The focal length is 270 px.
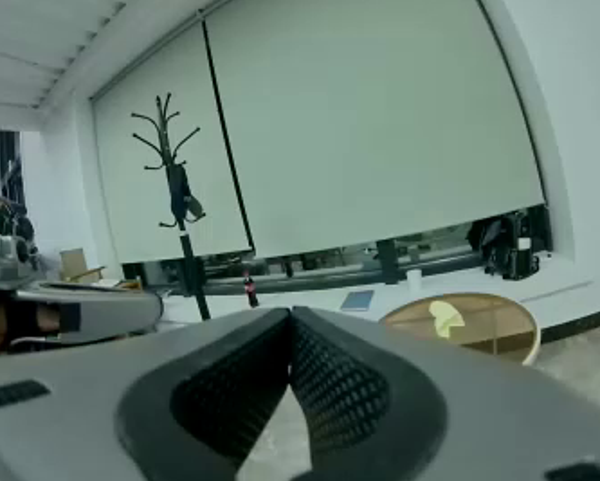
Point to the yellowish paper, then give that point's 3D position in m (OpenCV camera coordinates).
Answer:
[447, 317], at (0.501, 0.281, 0.890)

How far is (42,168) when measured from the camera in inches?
111.33

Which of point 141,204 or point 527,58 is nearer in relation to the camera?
point 527,58

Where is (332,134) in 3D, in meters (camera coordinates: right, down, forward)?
(0.188, -0.597, 1.455)

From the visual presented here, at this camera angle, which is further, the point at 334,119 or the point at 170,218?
the point at 170,218

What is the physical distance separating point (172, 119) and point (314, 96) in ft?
4.012

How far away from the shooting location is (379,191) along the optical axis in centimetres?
143.8

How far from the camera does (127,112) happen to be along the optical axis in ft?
6.988

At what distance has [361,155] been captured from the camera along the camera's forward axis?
142.6cm

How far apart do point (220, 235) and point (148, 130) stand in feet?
3.809

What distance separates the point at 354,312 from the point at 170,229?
63.38 inches

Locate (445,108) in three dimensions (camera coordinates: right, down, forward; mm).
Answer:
(760, -642, 1189)

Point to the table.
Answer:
(492, 330)

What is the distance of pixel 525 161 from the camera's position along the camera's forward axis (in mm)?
1107

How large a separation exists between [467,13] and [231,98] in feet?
5.091

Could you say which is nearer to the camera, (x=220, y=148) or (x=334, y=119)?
(x=334, y=119)

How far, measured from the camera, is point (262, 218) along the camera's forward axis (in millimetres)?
1777

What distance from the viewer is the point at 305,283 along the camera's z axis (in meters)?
1.883

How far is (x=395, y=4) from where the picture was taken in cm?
110.6
